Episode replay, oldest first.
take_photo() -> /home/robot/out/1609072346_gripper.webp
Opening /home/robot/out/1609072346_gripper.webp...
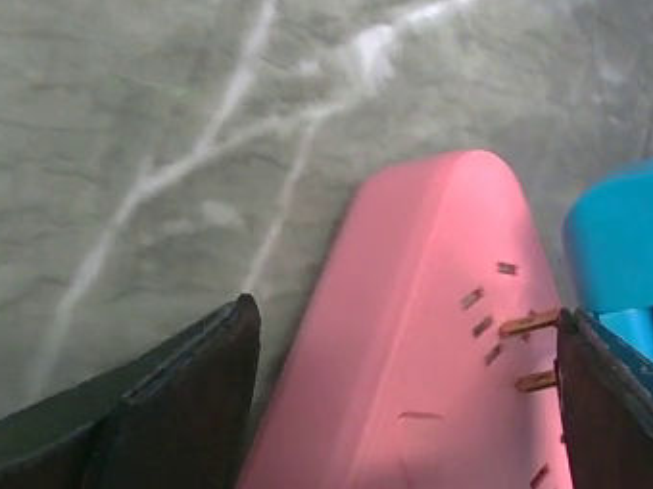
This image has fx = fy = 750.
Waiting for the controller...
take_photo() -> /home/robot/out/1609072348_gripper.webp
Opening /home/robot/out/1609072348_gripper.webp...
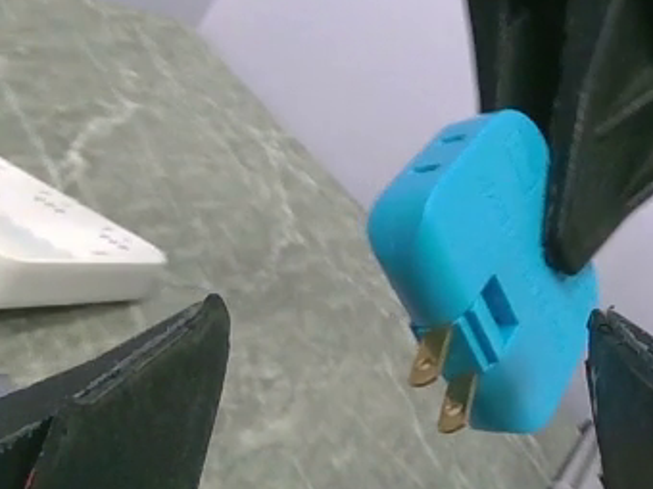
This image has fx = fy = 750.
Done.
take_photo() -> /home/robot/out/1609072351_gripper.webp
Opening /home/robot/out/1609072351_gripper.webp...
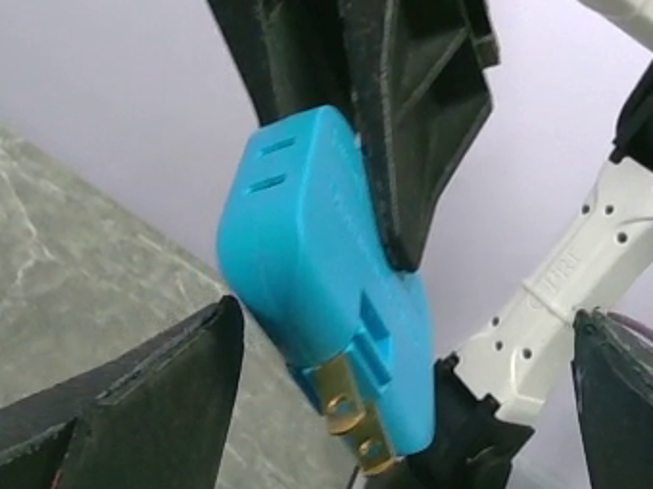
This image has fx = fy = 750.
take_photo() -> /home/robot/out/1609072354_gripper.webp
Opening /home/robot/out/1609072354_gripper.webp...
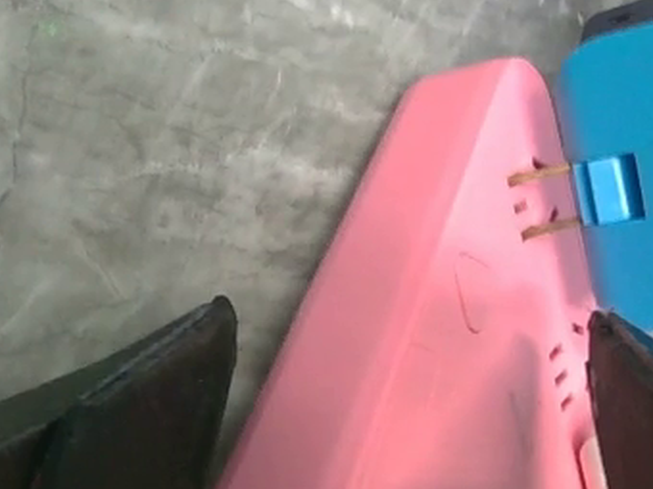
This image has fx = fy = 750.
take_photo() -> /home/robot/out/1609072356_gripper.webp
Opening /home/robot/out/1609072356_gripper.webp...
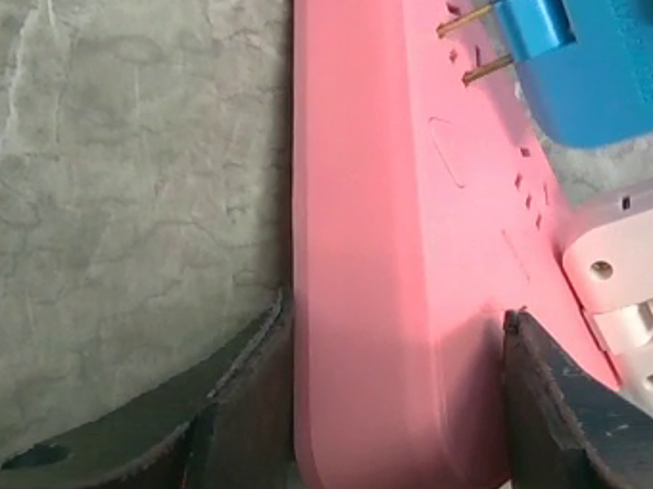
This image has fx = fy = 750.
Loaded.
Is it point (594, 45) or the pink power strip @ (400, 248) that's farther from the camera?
point (594, 45)
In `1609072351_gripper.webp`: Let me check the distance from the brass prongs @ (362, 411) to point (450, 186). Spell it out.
sixty-eight centimetres
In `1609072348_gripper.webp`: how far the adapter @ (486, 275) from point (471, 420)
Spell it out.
three centimetres
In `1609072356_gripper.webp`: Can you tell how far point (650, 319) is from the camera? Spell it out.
twenty centimetres
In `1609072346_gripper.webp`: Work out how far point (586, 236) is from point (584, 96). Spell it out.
ten centimetres
